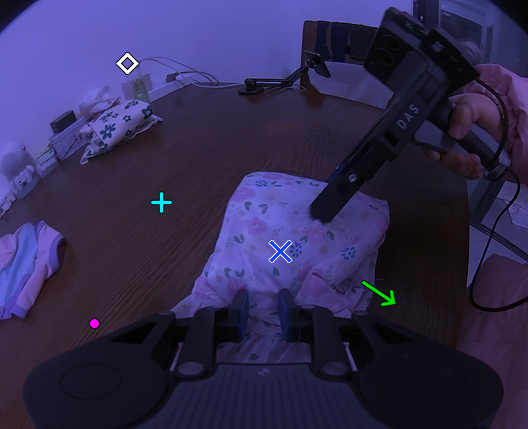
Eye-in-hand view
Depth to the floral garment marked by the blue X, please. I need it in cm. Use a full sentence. Judging by eye, the floral garment marked by the blue X is 16 centimeters from the camera.
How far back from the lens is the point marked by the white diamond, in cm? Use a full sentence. The point marked by the white diamond is at a depth of 47 centimeters.
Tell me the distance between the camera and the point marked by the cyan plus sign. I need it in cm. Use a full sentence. The camera is separated from the point marked by the cyan plus sign by 26 centimeters.
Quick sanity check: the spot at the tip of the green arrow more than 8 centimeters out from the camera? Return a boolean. true
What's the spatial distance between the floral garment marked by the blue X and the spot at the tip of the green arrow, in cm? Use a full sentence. The real-world distance between the floral garment marked by the blue X and the spot at the tip of the green arrow is approximately 10 centimeters.
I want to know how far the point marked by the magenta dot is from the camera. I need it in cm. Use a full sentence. The z-distance from the camera to the point marked by the magenta dot is 17 centimeters.
